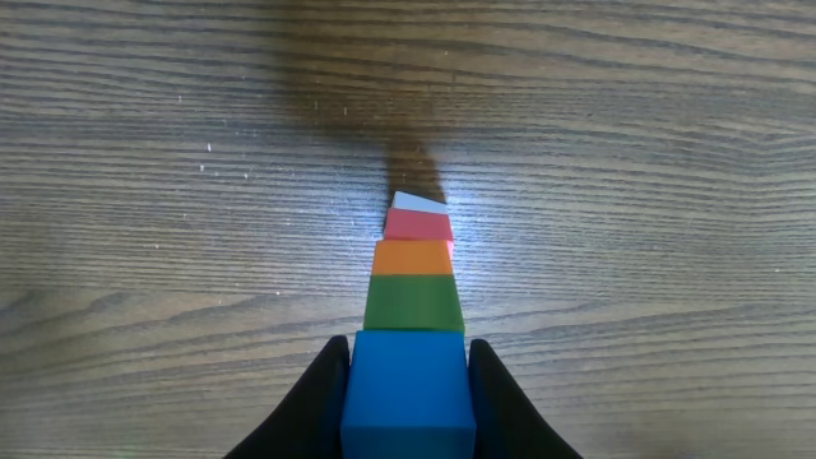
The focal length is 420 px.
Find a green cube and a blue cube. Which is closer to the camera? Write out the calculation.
Green cube: at (412, 304), depth ≈ 11.2 cm
Blue cube: at (409, 420), depth ≈ 8.0 cm
Compare the depths: 8.0 < 11.2
Closer: blue cube
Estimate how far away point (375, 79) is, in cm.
17.9
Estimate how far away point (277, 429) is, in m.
0.065
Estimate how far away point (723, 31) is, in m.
0.171
